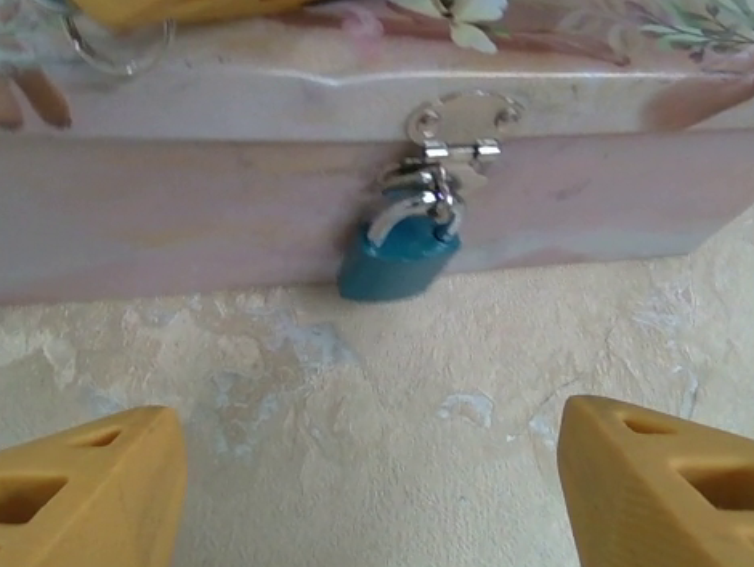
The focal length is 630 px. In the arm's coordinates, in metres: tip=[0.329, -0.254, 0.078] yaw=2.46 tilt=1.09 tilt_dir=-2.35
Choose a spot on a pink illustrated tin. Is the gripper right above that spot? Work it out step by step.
Pink illustrated tin: pixel (143, 196)
Going straight down, the gripper lands at: (313, 503)
Error right in the picture ≈ -0.043 m
Error up in the picture ≈ 0.045 m
Picture right, in the arm's axes = (cos(yaw), sin(yaw)) = (cos(2.46), sin(2.46)) = (-0.777, 0.630)
Picture up, in the arm's axes = (-sin(yaw), cos(yaw)) = (-0.630, -0.777)
Move = error right × picture right + error up × picture up = -0.043 × (-0.777, 0.630) + 0.045 × (-0.630, -0.777) = (0.005, -0.062) m
Goal = tip + move = (0.329, -0.254) + (0.005, -0.062) = (0.334, -0.316) m
Length of the move = √(0.005² + (-0.062)²) = 0.062 m
Lined up (within 0.02 m)? 0.062 ≥ 0.02, so no
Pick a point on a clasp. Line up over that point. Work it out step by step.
Clasp: pixel (461, 122)
Going straight down, the gripper lands at: (313, 503)
Error right in the picture ≈ 0.016 m
Error up in the picture ≈ 0.054 m
Picture right, in the arm's axes = (cos(yaw), sin(yaw)) = (cos(2.46), sin(2.46)) = (-0.777, 0.630)
Picture up, in the arm's axes = (-sin(yaw), cos(yaw)) = (-0.630, -0.777)
Move = error right × picture right + error up × picture up = 0.016 × (-0.777, 0.630) + 0.054 × (-0.630, -0.777) = (-0.046, -0.032) m
Goal = tip + move = (0.329, -0.254) + (-0.046, -0.032) = (0.283, -0.286) m
Length of the move = √((-0.046)² + (-0.032)²) = 0.056 m
Already lined up (within 0.02 m)? 0.056 ≥ 0.02, so no
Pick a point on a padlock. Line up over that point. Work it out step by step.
Padlock: pixel (400, 261)
Going straight down, the gripper lands at: (313, 503)
Error right in the picture ≈ 0.012 m
Error up in the picture ≈ 0.045 m
Picture right, in the arm's axes = (cos(yaw), sin(yaw)) = (cos(2.46), sin(2.46)) = (-0.777, 0.630)
Picture up, in the arm's axes = (-sin(yaw), cos(yaw)) = (-0.630, -0.777)
Move = error right × picture right + error up × picture up = 0.012 × (-0.777, 0.630) + 0.045 × (-0.630, -0.777) = (-0.038, -0.027) m
Goal = tip + move = (0.329, -0.254) + (-0.038, -0.027) = (0.291, -0.281) m
Length of the move = √((-0.038)² + (-0.027)²) = 0.047 m
Already lined up (within 0.02 m)? 0.047 ≥ 0.02, so no
